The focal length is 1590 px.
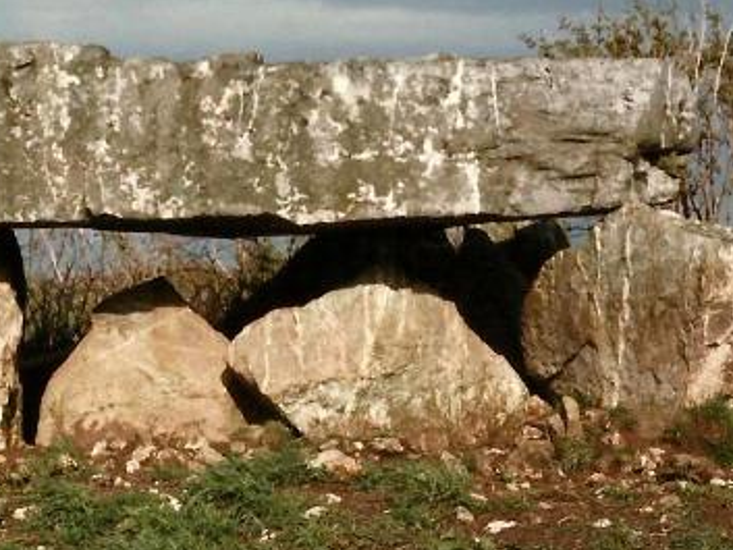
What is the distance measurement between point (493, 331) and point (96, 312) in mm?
3112

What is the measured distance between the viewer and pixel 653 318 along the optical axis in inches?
437

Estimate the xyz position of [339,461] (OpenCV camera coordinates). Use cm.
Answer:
(-18, 122, 1041)

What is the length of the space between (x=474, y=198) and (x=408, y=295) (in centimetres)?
93

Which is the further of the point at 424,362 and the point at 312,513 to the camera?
the point at 424,362

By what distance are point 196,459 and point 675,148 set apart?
407 centimetres

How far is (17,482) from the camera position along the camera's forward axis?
10.4 metres

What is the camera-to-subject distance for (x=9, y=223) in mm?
11051

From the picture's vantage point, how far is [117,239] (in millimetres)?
15987

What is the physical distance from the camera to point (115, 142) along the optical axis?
428 inches

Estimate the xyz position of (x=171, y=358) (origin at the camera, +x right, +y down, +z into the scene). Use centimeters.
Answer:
(-143, 61, 1158)

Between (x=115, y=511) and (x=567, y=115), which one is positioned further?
(x=567, y=115)

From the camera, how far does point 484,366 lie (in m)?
11.5

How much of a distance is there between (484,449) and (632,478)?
114 cm

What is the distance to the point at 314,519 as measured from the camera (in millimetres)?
9170

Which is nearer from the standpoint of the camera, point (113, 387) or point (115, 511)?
point (115, 511)

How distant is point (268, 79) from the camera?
10.9m

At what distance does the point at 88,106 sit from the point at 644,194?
398 cm

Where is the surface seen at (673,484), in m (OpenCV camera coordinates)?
(1.92, 1.31, 10.07)

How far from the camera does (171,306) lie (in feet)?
39.9

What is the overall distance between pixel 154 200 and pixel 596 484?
353 cm
